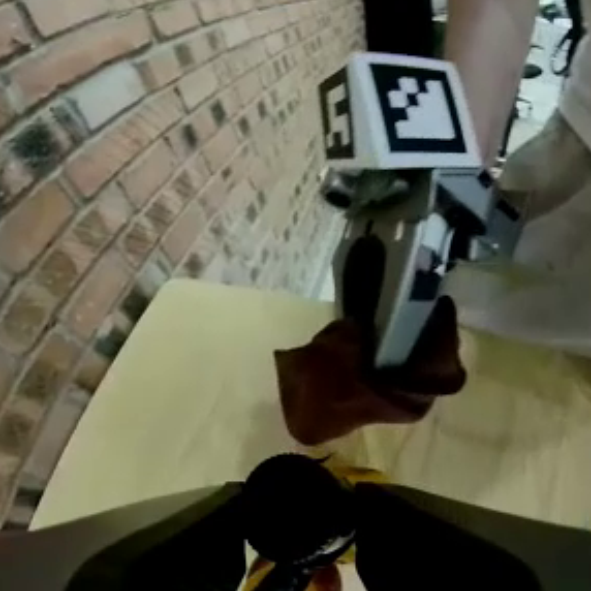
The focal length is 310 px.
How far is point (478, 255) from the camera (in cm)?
19.3
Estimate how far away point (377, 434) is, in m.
0.293
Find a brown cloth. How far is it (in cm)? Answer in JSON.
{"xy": [335, 393], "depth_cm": 19.4}
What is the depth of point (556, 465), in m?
0.240
